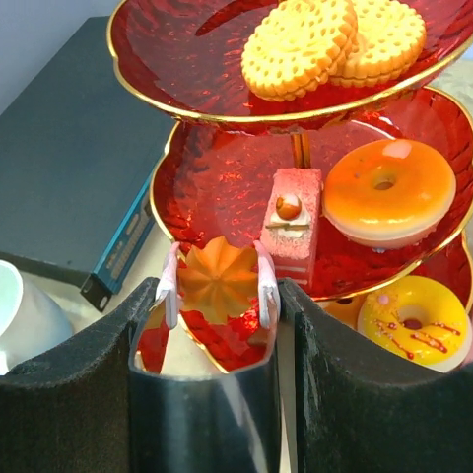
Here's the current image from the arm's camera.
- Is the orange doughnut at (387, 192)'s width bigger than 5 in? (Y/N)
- N
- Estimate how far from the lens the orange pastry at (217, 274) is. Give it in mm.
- 154 mm
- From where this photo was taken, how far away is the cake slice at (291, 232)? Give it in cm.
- 22.1 cm
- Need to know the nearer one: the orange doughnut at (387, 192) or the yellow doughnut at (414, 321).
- The orange doughnut
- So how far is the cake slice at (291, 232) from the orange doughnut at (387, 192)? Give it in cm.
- 5.8 cm
